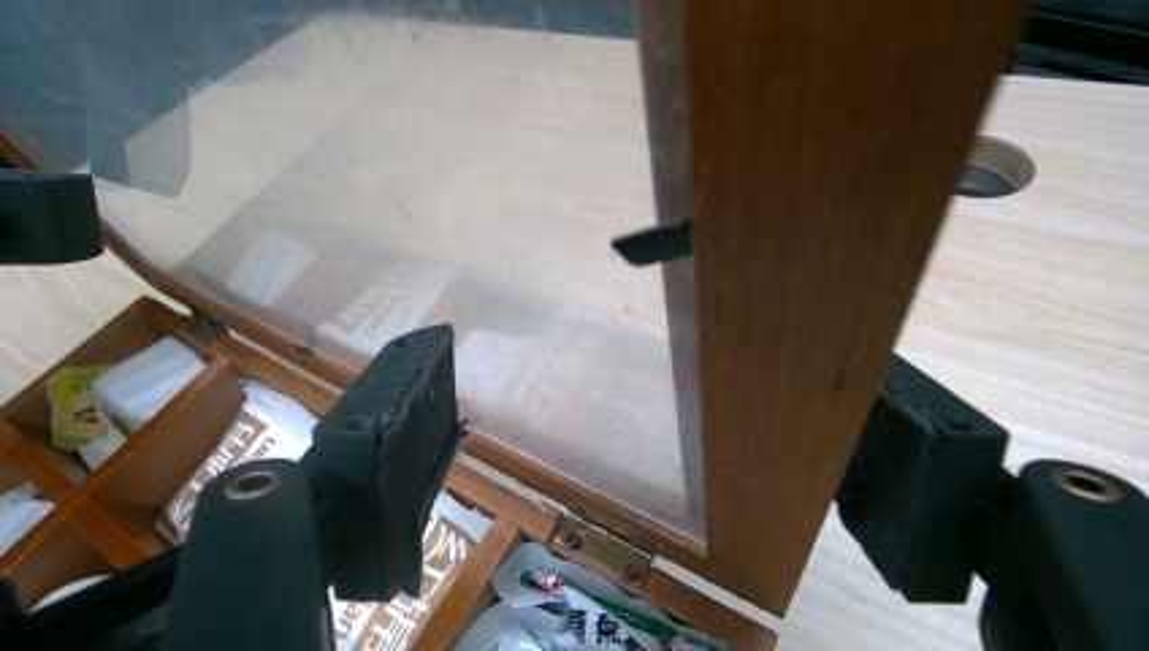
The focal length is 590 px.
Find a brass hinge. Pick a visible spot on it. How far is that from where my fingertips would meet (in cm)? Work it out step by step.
Where the fingertips would meet: at (619, 370), depth ≈ 11.2 cm
Brass hinge: at (619, 554), depth ≈ 13.9 cm
Forward = object depth - fingertip depth = 13.9 - 11.2 = 2.7 cm
Right of the fingertips ≈ 0.2 cm
Down from the fingertips ≈ 4.6 cm
Distance = sqrt(forward^2 + right^2 + down^2) = sqrt(2.7^2 + 0.2^2 + 4.6^2) = 5.3 cm
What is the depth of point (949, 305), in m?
0.229
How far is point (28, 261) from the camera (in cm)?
14.8
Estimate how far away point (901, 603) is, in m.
0.169
